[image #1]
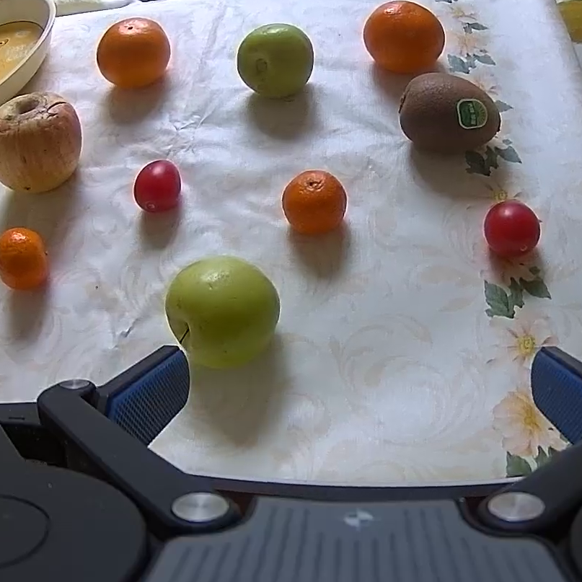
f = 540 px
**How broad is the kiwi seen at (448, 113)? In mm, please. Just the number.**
62

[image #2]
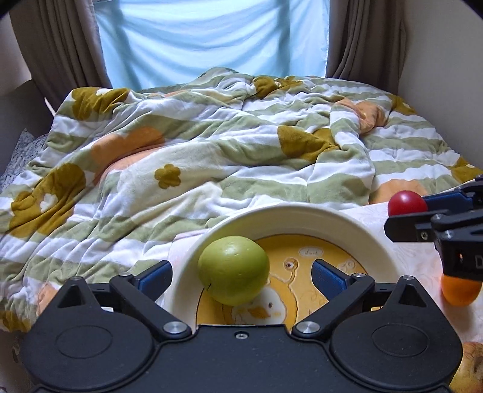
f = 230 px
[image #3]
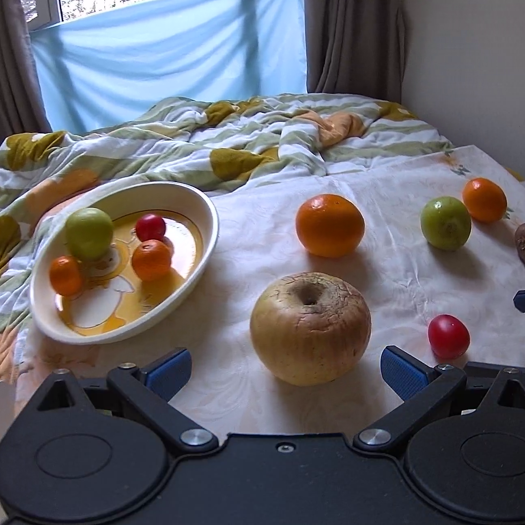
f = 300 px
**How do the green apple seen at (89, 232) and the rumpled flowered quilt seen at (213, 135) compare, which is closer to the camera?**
green apple

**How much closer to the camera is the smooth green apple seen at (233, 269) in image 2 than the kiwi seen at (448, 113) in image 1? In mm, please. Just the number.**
162

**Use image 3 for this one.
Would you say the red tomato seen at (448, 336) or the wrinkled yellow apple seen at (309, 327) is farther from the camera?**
red tomato

